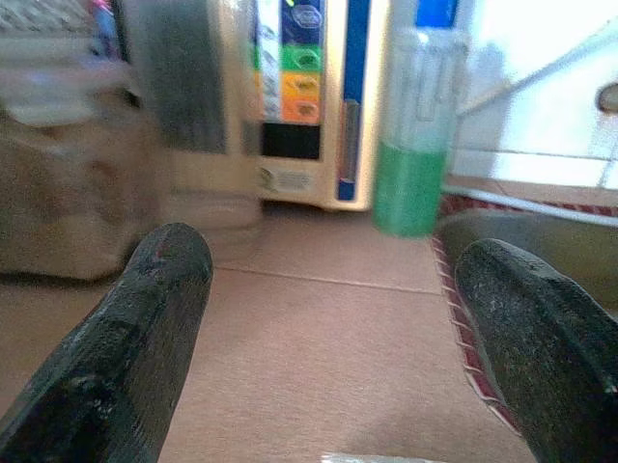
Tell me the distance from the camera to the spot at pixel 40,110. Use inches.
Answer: The camera is 8.8 inches from the spot at pixel 40,110.
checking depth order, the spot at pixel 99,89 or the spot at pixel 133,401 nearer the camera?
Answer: The spot at pixel 133,401 is closer to the camera.
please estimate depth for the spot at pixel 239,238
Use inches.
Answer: 12.9 inches.
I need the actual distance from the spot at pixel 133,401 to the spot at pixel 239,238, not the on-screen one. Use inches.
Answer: Around 10.7 inches, point to point.
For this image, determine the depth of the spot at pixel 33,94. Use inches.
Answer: Close to 8.7 inches.
